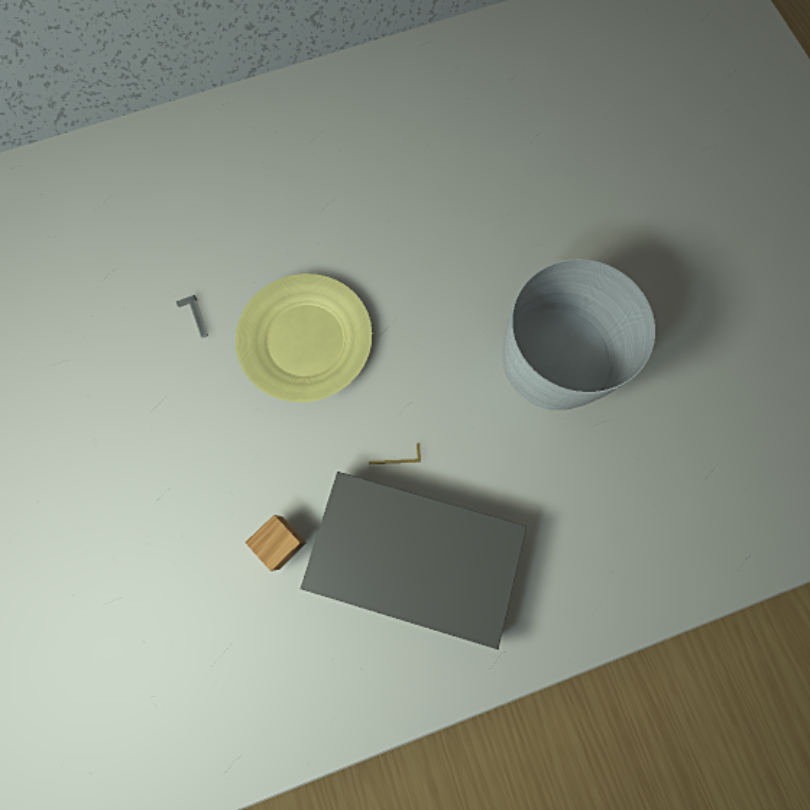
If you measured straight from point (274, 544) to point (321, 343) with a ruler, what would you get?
0.221 m.
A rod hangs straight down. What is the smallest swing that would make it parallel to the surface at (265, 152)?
90 degrees.
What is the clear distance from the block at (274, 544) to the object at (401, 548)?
0.014 m.
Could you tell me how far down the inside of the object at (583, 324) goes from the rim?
0.095 m.
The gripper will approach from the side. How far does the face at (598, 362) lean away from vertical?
90 degrees.
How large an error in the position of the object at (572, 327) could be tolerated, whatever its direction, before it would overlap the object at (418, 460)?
0.117 m.
